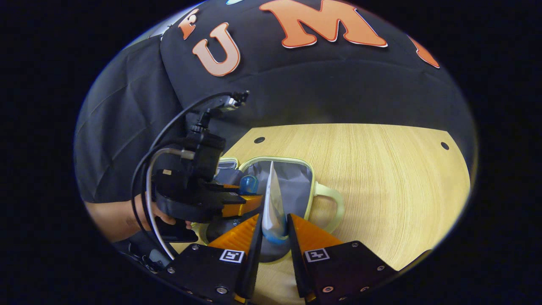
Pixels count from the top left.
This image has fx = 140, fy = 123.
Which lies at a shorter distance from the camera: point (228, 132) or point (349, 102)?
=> Point (349, 102).
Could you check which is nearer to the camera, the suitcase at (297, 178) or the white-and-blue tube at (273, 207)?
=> The white-and-blue tube.
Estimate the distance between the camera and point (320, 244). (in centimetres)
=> Approximately 7.6 cm.
